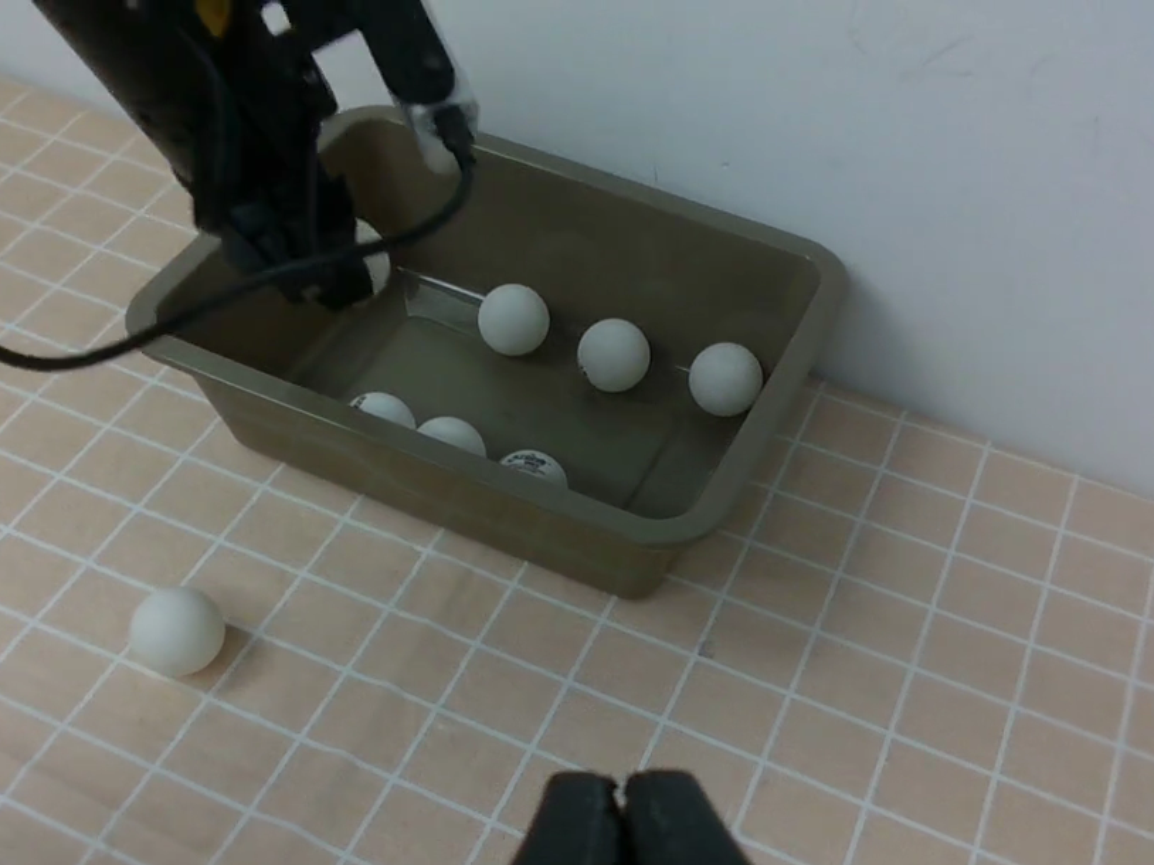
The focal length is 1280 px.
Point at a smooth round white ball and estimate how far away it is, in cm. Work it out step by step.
Location: (175, 633)
Endpoints: (134, 614), (221, 648)
Span in the image = sqrt((221 - 134)^2 + (648 - 614)^2) = 93 px
Physical span ≈ 4.1 cm
Distance from the camera = focal length * physical span / span in the image = 1280 * 4.1 / 93 = 56.4 cm
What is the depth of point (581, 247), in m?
0.721
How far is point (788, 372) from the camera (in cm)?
60.7
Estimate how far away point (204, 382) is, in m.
0.636
